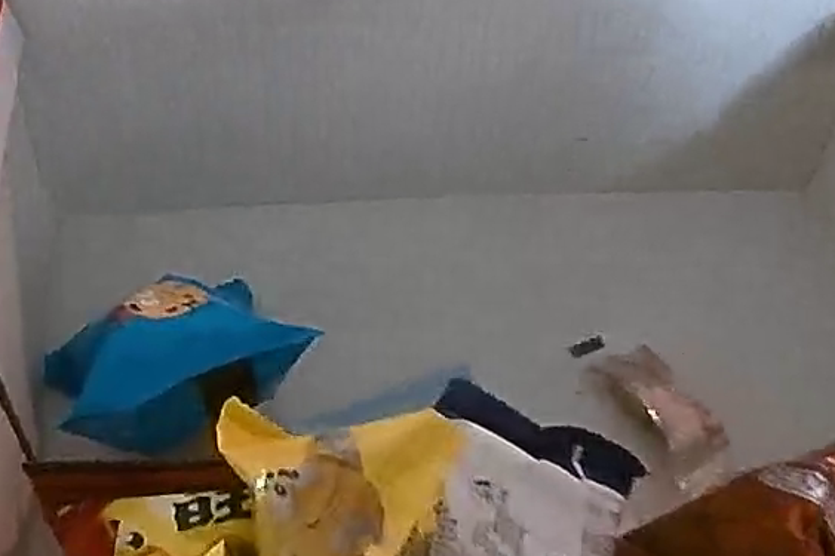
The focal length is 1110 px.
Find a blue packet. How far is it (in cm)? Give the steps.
Pixel: (132, 374)
Endpoints: (63, 420), (259, 313)
Apparent size = √((259 - 63)² + (420 - 313)²) = 223 px
Actual size ≈ 5.7 cm
Distance = focal length × actual size / apparent size = 1110 × 5.7 / 223 = 28.4 cm
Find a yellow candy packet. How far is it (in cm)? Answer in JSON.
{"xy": [338, 501], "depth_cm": 22.7}
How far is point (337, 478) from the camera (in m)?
0.228
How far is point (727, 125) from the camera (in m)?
0.355
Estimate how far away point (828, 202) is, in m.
0.362
